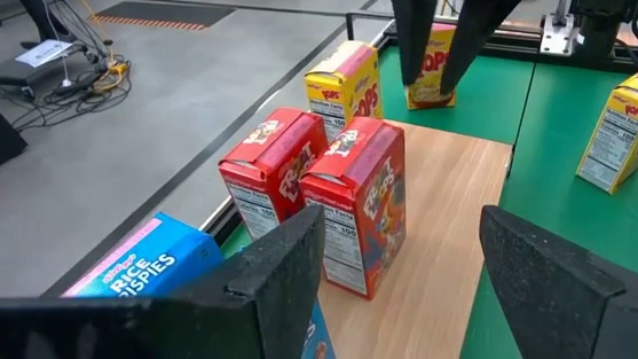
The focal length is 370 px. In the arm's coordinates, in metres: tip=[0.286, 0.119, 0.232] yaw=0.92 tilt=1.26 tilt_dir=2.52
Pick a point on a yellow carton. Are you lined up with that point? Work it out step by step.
Yellow carton: at (343, 91)
Spot straight below the gripper: below the picture
Gap right in the picture ~ -0.039 m
Gap up in the picture ~ 0.210 m
Picture right, in the arm's axes = (cos(yaw), sin(yaw)) = (cos(0.92), sin(0.92)) = (0.606, 0.796)
Picture up, in the arm's axes = (-sin(yaw), cos(yaw)) = (-0.796, 0.606)
Move = gap right * picture right + gap up * picture up = -0.039 * (0.606, 0.796) + 0.210 * (-0.796, 0.606) = (-0.191, 0.096) m
Target = tip + move = (0.286, 0.119) + (-0.191, 0.096) = (0.095, 0.215) m
Length of the move = sqrt((-0.191)**2 + 0.096**2) = 0.214 m
Lined up (within 0.02 m)? 0.214 >= 0.02, so no
